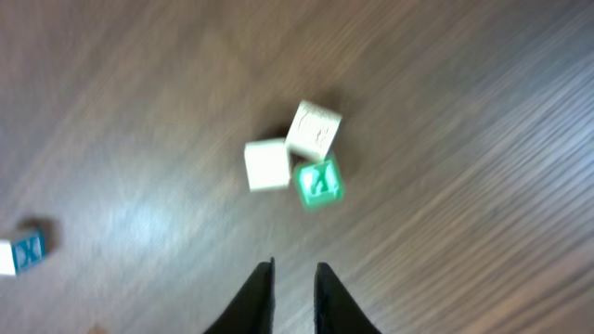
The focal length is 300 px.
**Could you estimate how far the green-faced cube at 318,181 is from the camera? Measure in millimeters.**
215 mm

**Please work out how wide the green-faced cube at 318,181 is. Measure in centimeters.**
3.2 cm

